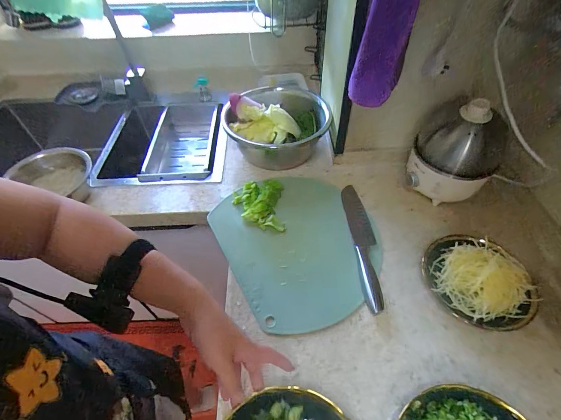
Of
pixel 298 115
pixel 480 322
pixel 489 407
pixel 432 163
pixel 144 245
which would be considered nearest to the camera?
pixel 144 245

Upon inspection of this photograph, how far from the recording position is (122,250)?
33.6 cm

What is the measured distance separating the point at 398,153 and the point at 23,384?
2.276 feet

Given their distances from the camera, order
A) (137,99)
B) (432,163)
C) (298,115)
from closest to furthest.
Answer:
(432,163), (298,115), (137,99)

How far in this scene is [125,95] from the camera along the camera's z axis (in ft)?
3.056

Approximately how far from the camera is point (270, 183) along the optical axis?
639 millimetres

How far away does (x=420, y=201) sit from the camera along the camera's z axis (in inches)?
25.07

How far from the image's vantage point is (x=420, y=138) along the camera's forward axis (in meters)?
0.599

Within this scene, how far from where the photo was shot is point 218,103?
3.038 ft

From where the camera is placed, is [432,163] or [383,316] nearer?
[383,316]

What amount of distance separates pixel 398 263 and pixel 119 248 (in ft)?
1.489

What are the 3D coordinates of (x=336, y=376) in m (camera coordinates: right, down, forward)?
(0.083, 0.245, 0.433)

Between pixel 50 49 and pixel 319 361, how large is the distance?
1.242 m

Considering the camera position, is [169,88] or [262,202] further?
[169,88]

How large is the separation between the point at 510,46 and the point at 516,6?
0.053 m

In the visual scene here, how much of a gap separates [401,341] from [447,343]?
69 mm

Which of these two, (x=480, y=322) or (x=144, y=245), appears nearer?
(x=144, y=245)

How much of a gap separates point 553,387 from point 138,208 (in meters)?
0.790

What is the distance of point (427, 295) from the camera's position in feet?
1.624

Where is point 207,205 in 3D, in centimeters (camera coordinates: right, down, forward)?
(-16.0, -1.0, 65.1)

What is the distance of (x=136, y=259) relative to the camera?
33.6 cm

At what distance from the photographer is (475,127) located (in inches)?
20.46

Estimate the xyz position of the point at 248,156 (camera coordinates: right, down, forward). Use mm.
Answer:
(-78, -133, 724)
